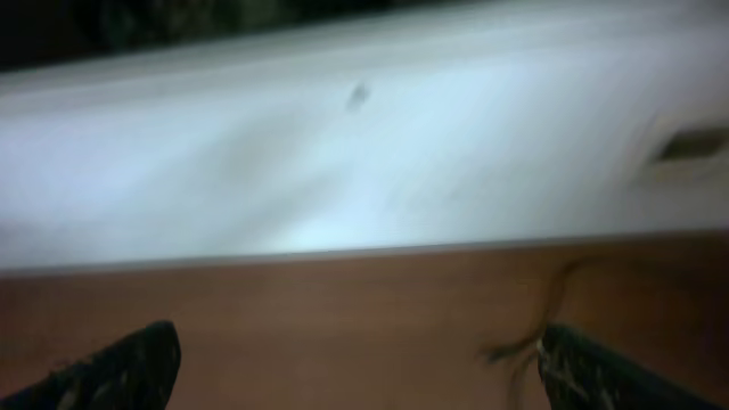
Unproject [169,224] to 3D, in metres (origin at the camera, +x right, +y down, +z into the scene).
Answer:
(-0.298, 0.032, 0.572)

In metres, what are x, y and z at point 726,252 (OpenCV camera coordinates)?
(0.636, 0.084, 0.639)

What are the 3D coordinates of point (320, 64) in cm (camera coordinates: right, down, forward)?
(-4.3, -14.8, 39.1)

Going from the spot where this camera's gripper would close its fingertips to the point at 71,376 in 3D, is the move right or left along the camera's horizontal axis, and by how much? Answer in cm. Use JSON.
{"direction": "left", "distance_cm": 5.1}

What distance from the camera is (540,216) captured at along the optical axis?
1.900 feet

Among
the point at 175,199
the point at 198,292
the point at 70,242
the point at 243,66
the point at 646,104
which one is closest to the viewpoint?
the point at 243,66

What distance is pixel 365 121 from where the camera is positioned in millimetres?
440

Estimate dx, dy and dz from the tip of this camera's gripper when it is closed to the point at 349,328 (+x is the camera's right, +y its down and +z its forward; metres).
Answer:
(-0.020, 0.174, 0.527)

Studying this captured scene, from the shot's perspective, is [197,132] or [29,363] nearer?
[197,132]

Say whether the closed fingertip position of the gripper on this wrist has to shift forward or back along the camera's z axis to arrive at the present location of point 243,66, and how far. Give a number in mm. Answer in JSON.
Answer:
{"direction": "forward", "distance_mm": 295}

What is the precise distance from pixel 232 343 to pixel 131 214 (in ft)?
0.87

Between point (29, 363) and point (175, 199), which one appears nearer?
point (175, 199)

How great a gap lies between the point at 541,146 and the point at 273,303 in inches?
19.88

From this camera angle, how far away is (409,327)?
2.010 ft

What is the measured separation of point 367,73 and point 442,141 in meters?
0.13

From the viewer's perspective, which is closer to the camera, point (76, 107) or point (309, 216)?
point (76, 107)

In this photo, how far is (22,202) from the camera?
528 mm

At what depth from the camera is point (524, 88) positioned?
41.3 centimetres

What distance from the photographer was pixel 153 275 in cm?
74.1

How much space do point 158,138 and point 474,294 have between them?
53.8 cm

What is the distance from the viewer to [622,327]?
0.58 meters

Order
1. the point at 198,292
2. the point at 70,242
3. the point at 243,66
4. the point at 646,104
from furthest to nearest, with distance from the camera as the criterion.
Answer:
the point at 198,292 > the point at 70,242 > the point at 646,104 > the point at 243,66

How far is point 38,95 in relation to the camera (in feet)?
1.39

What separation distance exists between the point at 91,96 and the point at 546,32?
50.5cm

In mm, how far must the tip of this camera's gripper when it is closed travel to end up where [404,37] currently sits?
348

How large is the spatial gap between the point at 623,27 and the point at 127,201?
0.65m

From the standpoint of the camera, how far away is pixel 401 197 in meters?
0.54
